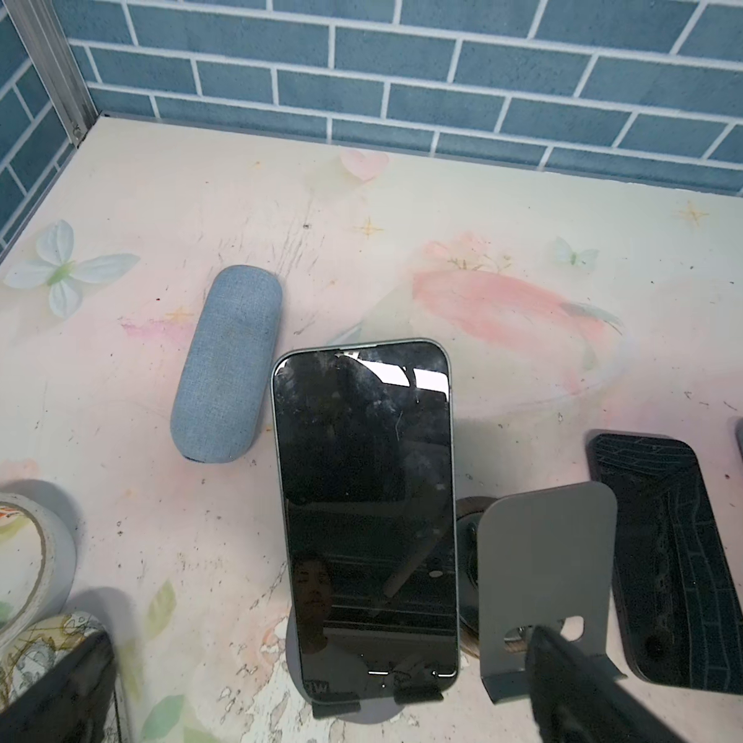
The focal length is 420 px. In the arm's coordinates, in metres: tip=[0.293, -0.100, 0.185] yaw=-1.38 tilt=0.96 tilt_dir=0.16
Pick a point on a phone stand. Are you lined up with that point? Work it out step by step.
Phone stand: pixel (344, 706)
Going straight down, the gripper lands at: (305, 647)
Gap right in the image ≈ 0.018 m
Gap up in the image ≈ -0.022 m
Image right, in the arm's axes = (cos(yaw), sin(yaw)) = (cos(-1.38), sin(-1.38)) = (0.190, -0.982)
Image up, in the arm's axes = (-sin(yaw), cos(yaw)) = (0.982, 0.190)
Move = gap right × image right + gap up × image up = 0.018 × (0.190, -0.982) + (-0.022) × (0.982, 0.190) = (-0.018, -0.022) m
Goal = tip + move = (0.293, -0.100) + (-0.018, -0.022) = (0.275, -0.122) m
Length of the move = √((-0.018)² + (-0.022)²) = 0.028 m
Lined up (within 0.02 m)? 0.028 ≥ 0.02, so no
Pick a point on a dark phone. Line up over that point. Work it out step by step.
Dark phone: pixel (365, 515)
Going straight down, the gripper lands at: (305, 647)
Gap right in the image ≈ 0.024 m
Gap up in the image ≈ 0.044 m
Image right, in the arm's axes = (cos(yaw), sin(yaw)) = (cos(-1.38), sin(-1.38)) = (0.190, -0.982)
Image up, in the arm's axes = (-sin(yaw), cos(yaw)) = (0.982, 0.190)
Move = gap right × image right + gap up × image up = 0.024 × (0.190, -0.982) + 0.044 × (0.982, 0.190) = (0.048, -0.015) m
Goal = tip + move = (0.293, -0.100) + (0.048, -0.015) = (0.341, -0.115) m
Length of the move = √(0.048² + (-0.015)²) = 0.050 m
Lined up before moving (within 0.02 m)? 0.050 ≥ 0.02, so no
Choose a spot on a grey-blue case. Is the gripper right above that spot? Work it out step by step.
Grey-blue case: pixel (228, 374)
Going straight down, the gripper lands at: (305, 647)
Gap right in the image ≈ -0.055 m
Gap up in the image ≈ 0.162 m
Image right, in the arm's axes = (cos(yaw), sin(yaw)) = (cos(-1.38), sin(-1.38)) = (0.190, -0.982)
Image up, in the arm's axes = (-sin(yaw), cos(yaw)) = (0.982, 0.190)
Move = gap right × image right + gap up × image up = -0.055 × (0.190, -0.982) + 0.162 × (0.982, 0.190) = (0.149, 0.085) m
Goal = tip + move = (0.293, -0.100) + (0.149, 0.085) = (0.442, -0.015) m
Length of the move = √(0.149² + 0.085²) = 0.172 m
Lined up (within 0.02 m)? 0.172 ≥ 0.02, so no
